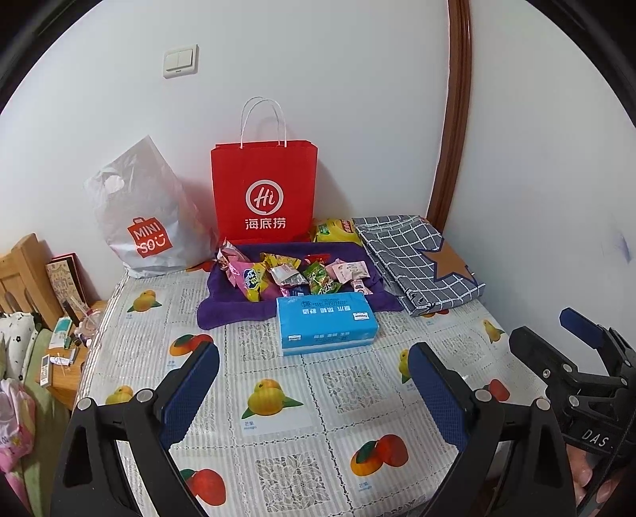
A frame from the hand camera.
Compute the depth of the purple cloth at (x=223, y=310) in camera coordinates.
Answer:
0.409 metres.
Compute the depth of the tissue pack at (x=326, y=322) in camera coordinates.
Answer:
0.369 metres.
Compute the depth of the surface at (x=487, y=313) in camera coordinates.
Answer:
0.488 metres.
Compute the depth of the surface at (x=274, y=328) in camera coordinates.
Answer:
0.426 metres.
